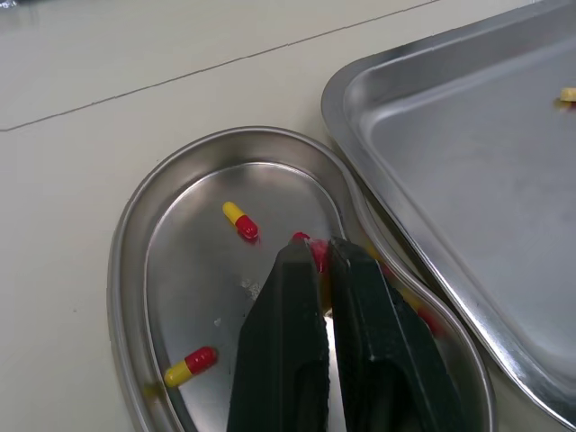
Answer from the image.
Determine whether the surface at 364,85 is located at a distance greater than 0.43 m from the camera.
No.
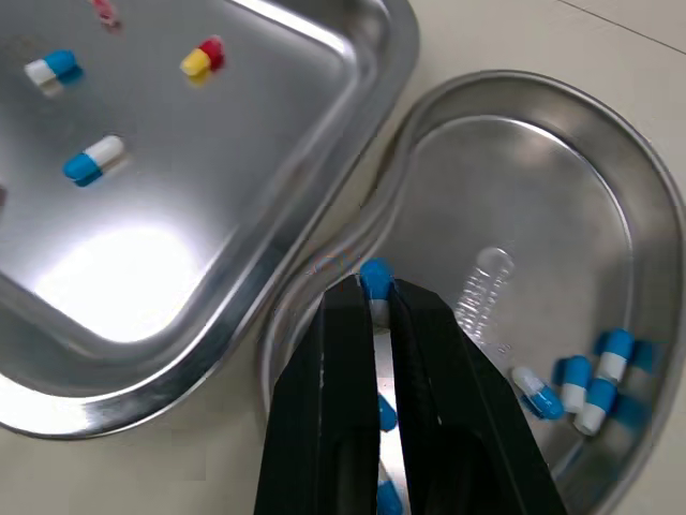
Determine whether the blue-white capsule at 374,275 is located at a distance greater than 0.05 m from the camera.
Yes.
